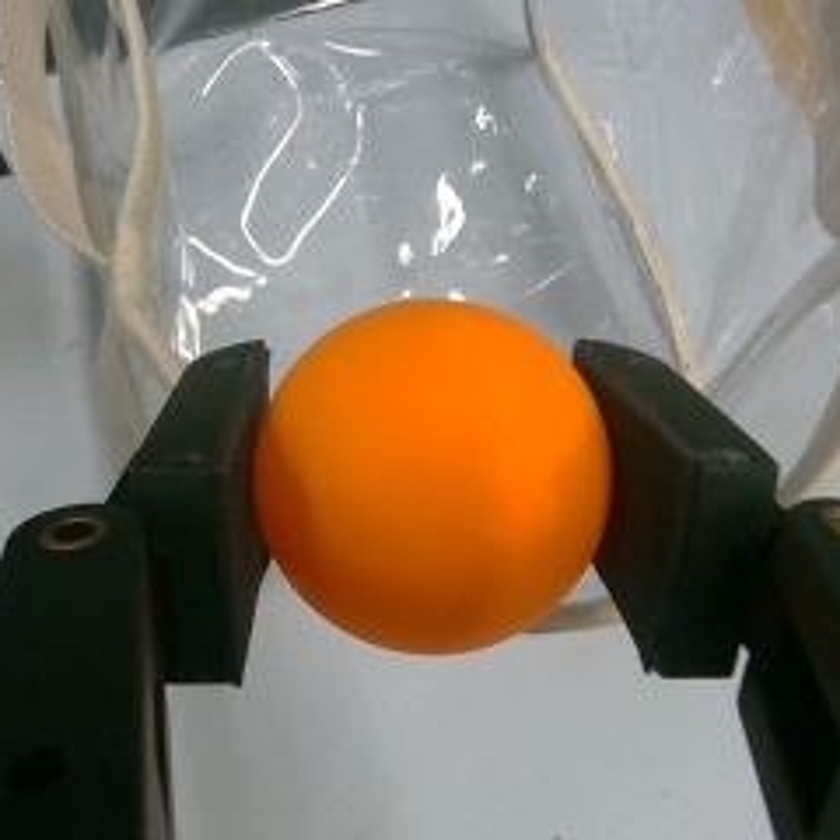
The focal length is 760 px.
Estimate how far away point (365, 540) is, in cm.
8.6
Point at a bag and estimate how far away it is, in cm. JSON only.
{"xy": [659, 173], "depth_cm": 35.9}
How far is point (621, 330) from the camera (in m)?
0.342
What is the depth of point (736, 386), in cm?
32.7
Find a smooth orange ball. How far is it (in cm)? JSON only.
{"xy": [432, 453], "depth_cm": 8.5}
